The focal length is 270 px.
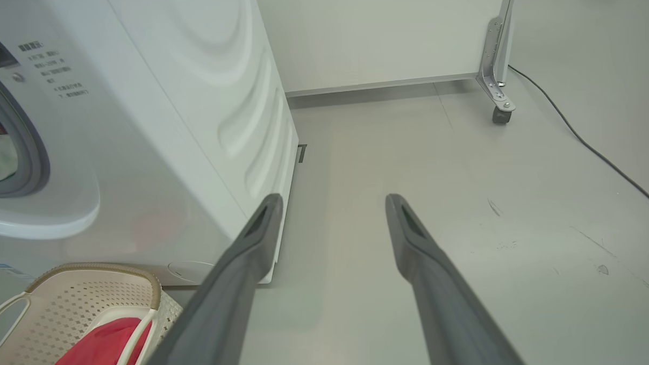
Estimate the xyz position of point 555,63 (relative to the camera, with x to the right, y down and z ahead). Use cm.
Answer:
(87.2, -45.4, 100.2)

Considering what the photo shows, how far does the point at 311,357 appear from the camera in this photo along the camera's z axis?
0.442m

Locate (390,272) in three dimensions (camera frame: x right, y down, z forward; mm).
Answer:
(131, 184, 532)

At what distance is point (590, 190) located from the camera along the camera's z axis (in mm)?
589

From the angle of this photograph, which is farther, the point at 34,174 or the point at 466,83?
the point at 466,83

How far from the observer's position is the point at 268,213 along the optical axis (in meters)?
0.095

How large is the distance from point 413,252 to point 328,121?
0.917m

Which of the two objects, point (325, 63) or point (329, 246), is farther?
point (325, 63)

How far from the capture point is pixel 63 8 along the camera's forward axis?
0.181 meters

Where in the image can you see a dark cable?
[600, 155]

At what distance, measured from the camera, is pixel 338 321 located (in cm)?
47.8

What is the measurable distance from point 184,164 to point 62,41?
14.3cm

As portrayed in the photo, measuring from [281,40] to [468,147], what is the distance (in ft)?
2.104

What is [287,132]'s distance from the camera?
0.768 metres

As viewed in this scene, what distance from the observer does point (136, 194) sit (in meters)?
0.315

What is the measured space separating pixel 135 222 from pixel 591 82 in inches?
52.54

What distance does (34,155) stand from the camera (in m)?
0.296

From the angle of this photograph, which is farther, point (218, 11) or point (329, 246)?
point (329, 246)
